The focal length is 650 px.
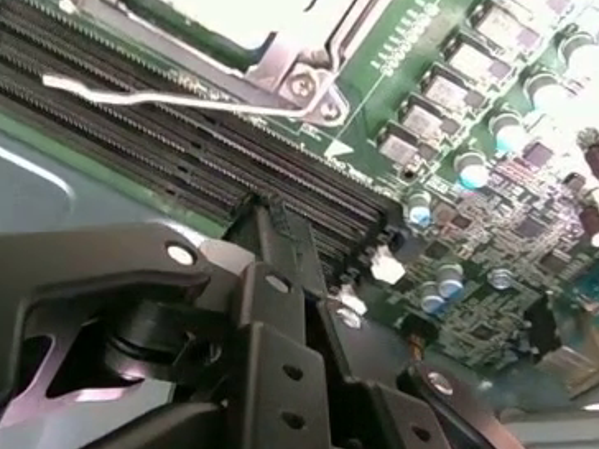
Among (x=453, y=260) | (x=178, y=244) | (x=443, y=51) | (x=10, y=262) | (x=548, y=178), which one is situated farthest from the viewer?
(x=453, y=260)

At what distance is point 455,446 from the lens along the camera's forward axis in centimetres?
11.3

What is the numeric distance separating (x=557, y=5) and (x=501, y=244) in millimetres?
78

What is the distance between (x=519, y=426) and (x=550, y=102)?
3.79 inches

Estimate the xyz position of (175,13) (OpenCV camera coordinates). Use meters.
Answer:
(-0.034, -0.057, 0.179)

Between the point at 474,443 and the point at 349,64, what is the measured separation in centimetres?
11.6

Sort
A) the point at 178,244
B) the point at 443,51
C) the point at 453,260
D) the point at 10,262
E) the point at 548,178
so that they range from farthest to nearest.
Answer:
the point at 453,260 → the point at 548,178 → the point at 443,51 → the point at 178,244 → the point at 10,262

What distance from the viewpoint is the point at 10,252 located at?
9.0cm

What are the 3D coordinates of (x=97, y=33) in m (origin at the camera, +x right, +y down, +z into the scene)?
(-0.059, -0.055, 0.188)

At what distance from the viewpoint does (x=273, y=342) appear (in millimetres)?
99

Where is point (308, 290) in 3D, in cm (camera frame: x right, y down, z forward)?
(0.2, 1.4, 13.4)

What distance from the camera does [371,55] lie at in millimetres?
190

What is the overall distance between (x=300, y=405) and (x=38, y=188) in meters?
0.150

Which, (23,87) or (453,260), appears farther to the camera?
(453,260)

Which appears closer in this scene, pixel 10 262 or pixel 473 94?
pixel 10 262

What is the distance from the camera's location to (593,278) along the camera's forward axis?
22.7 centimetres

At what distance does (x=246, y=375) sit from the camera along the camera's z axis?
0.290 ft

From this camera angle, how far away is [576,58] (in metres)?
0.179

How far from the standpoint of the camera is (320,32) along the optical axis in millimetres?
181

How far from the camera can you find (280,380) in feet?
0.296

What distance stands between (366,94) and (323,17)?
0.028 meters
